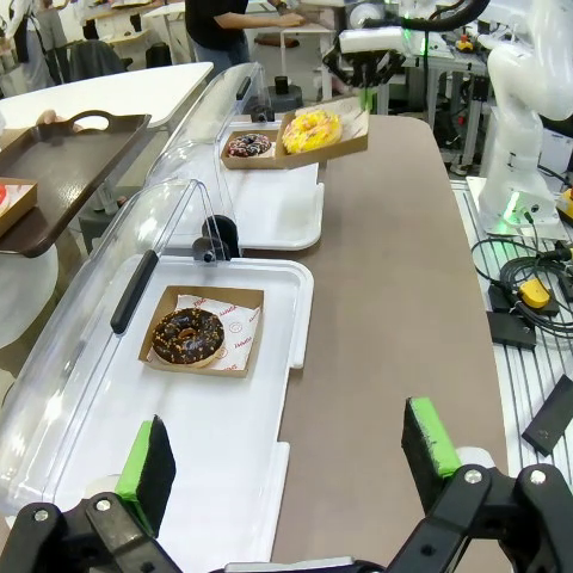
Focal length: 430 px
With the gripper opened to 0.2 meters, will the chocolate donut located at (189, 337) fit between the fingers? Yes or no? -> yes
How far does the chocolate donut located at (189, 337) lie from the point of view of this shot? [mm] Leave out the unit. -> 547
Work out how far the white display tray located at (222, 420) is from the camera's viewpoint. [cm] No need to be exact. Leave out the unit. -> 48
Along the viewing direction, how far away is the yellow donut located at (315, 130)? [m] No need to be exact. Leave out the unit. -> 0.59
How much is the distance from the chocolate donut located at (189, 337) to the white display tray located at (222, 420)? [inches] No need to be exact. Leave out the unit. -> 5
